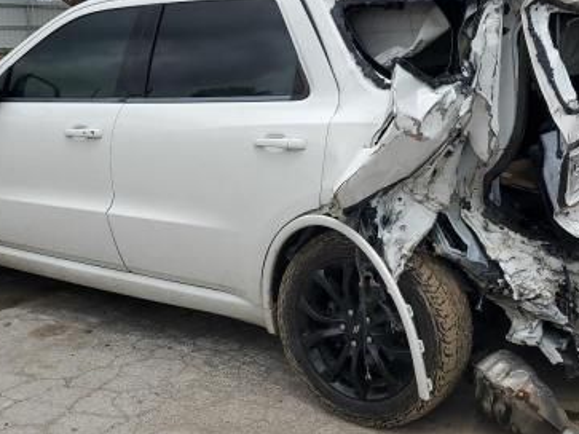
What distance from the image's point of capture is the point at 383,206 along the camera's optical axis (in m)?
3.35

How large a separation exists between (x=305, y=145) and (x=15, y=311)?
2.39 meters

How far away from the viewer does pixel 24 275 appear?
5772mm

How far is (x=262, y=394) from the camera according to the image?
12.7 ft

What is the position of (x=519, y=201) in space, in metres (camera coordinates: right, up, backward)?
(0.97, 0.06, -3.71)

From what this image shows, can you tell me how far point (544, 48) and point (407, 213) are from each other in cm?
79

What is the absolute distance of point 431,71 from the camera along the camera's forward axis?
355 cm

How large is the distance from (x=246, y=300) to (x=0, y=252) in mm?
1803

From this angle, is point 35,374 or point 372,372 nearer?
point 372,372

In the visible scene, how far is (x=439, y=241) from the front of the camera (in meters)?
3.29

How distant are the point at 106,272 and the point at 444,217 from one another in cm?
185

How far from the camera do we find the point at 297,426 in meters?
3.56

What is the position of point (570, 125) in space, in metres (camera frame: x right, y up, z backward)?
(1.00, 0.33, -3.13)

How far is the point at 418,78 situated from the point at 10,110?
2462 mm

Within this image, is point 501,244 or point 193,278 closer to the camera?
point 501,244

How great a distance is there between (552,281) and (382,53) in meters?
1.13

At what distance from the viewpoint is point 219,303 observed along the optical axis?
3.96 meters

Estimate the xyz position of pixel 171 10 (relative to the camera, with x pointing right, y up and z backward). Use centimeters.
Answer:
(-55, 97, -414)

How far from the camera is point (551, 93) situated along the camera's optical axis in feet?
10.4

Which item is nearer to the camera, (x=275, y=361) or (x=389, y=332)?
(x=389, y=332)

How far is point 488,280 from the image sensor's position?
3.24 meters
